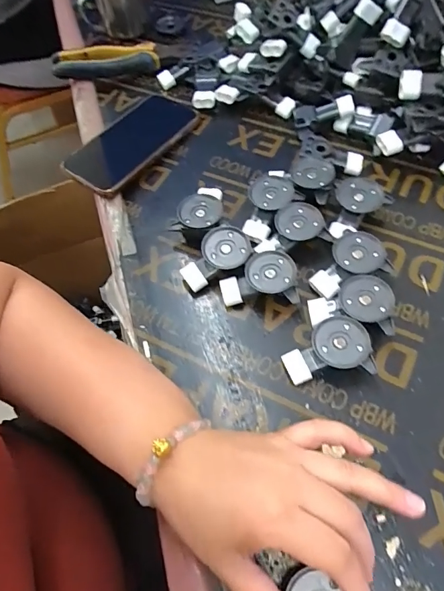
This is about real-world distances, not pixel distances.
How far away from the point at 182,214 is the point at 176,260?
0.147 feet

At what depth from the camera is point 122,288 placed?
408 millimetres

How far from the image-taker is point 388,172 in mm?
454

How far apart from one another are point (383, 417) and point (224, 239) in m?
0.198

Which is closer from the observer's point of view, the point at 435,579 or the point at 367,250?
the point at 435,579

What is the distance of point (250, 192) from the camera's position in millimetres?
414

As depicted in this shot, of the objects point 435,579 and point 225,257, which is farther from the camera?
point 225,257

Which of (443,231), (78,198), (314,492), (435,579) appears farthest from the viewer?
(78,198)

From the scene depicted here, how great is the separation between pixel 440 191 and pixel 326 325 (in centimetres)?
21.4

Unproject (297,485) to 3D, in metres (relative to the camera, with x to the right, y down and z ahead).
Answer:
(0.043, 0.110, 0.243)

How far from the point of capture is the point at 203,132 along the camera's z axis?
500mm

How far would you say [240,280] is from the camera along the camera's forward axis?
37.5 cm

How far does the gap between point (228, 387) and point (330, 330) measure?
9.5cm

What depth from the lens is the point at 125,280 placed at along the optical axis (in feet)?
1.314

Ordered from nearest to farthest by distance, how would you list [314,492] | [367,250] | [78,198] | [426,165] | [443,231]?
[314,492], [367,250], [443,231], [426,165], [78,198]

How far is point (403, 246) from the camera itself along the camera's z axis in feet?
1.317

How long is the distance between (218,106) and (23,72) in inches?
28.57

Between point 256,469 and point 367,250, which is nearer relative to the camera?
point 256,469

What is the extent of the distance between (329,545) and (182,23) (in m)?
0.664

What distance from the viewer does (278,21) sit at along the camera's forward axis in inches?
18.21

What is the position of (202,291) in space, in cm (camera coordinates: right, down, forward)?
(-1.8, -0.3, 38.9)

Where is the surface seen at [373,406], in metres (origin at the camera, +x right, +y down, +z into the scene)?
(0.118, 0.086, 0.328)

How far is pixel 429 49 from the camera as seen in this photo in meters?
0.409
